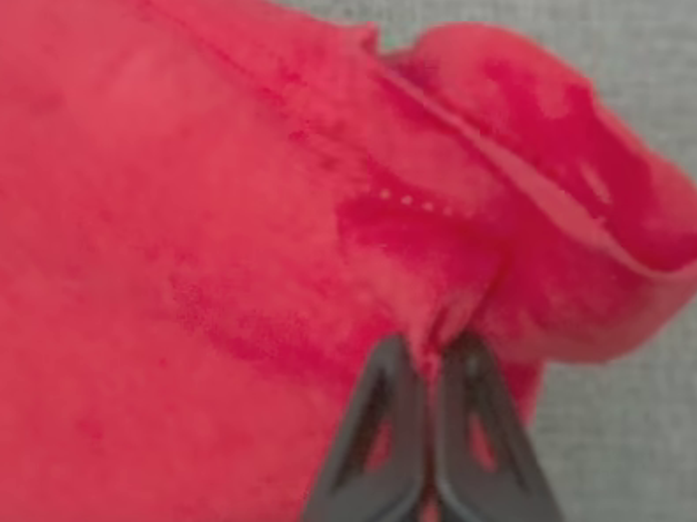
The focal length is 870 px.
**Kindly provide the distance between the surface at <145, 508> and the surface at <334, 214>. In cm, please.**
7.1

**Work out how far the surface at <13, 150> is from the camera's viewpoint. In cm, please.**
18.3

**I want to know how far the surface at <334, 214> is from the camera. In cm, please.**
16.7

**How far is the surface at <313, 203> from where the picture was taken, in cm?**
16.9

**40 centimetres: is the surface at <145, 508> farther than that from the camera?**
no

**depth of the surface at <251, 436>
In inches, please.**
6.8

